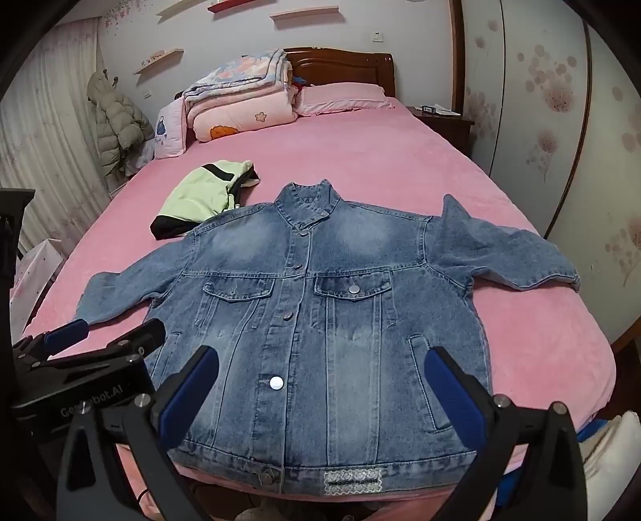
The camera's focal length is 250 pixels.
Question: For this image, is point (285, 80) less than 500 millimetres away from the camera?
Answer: no

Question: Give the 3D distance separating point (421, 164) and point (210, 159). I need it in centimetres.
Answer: 88.9 centimetres

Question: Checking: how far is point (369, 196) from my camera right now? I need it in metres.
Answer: 0.556 metres

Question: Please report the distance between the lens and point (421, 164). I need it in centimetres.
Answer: 66.5 centimetres

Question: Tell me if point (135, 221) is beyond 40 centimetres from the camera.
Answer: yes

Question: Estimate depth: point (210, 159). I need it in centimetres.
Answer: 95.3 centimetres

